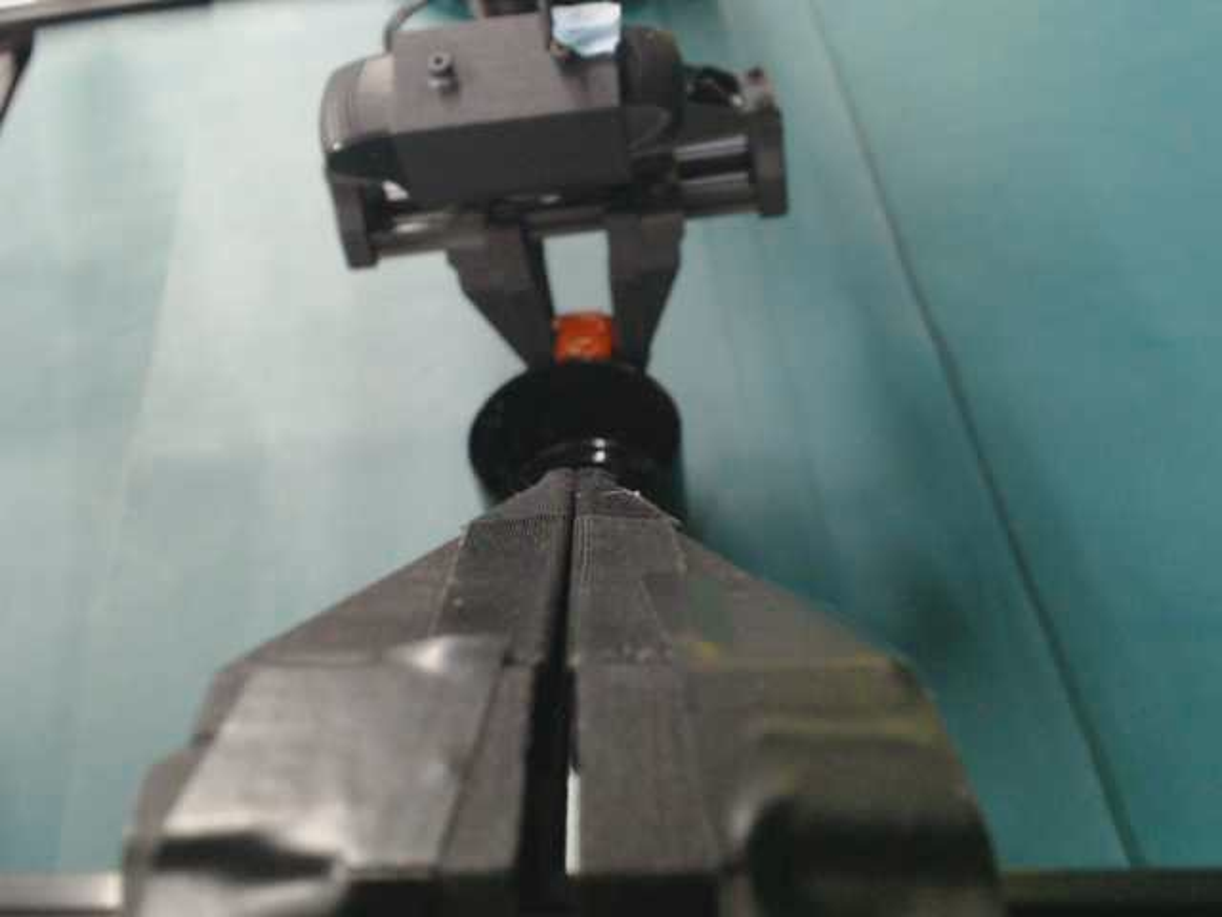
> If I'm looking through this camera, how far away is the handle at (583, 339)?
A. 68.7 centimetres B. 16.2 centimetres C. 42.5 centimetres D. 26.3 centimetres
C. 42.5 centimetres
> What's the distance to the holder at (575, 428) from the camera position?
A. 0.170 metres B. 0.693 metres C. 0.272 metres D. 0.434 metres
D. 0.434 metres
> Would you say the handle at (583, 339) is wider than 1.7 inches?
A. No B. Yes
A. No
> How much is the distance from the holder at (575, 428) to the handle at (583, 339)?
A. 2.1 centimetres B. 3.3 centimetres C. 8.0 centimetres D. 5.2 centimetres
B. 3.3 centimetres
